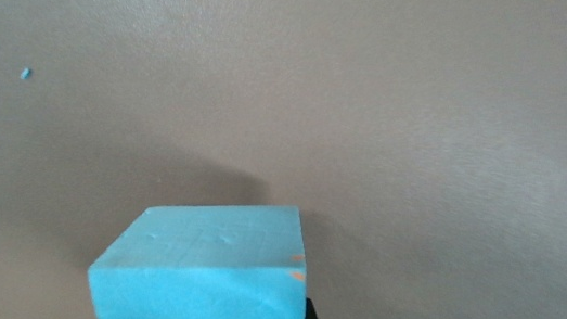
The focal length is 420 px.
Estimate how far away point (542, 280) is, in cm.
19.1
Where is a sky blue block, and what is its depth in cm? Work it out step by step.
Location: (197, 290)
Opposite edges: (98, 316), (304, 316)
Size in pixels = 304 - 98 = 206 px
Real size ≈ 5.9 cm
Depth = focal length × real size / size in pixels = 420 × 5.9 / 206 = 12.0 cm
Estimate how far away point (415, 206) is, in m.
0.191
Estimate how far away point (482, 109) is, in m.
0.180
